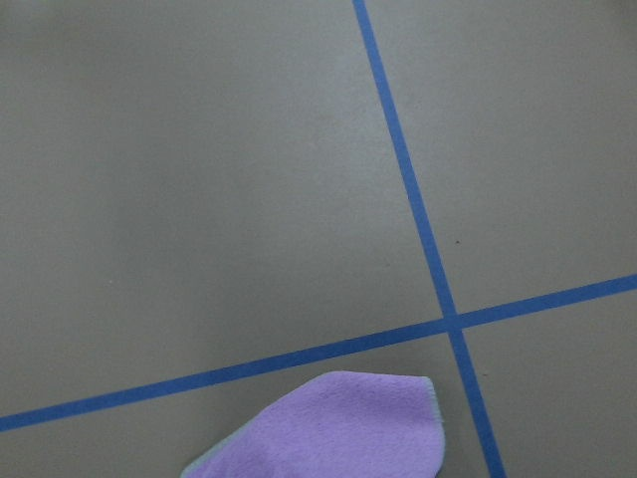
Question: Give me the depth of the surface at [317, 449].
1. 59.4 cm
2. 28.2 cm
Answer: 2

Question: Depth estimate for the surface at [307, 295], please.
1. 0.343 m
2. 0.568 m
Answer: 1

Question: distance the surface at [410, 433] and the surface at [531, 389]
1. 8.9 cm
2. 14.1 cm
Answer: 1

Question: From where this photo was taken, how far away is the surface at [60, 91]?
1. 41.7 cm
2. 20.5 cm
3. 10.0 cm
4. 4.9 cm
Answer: 1

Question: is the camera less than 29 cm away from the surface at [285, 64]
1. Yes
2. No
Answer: 2

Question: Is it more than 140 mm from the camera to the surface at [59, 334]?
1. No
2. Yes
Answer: 2

